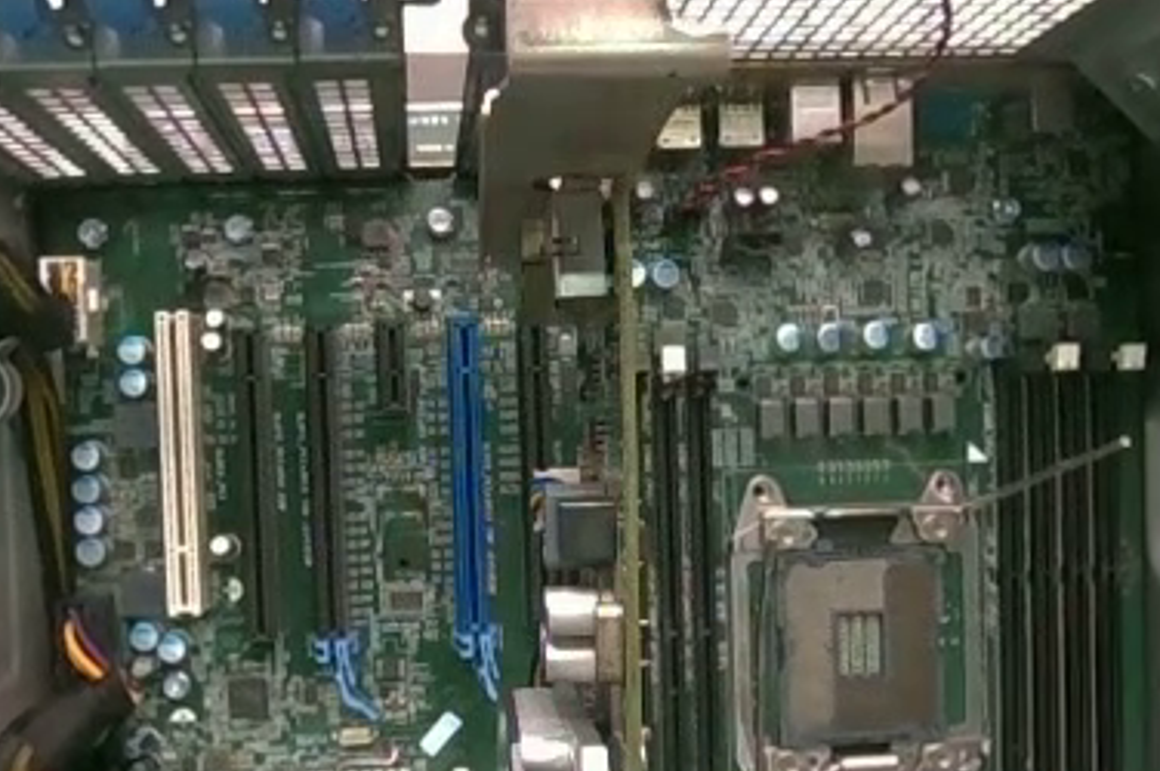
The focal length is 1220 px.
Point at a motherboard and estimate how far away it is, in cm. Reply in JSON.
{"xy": [350, 470], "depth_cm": 35.5}
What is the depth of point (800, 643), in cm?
36.3
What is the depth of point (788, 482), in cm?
36.3
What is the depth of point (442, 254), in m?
0.355
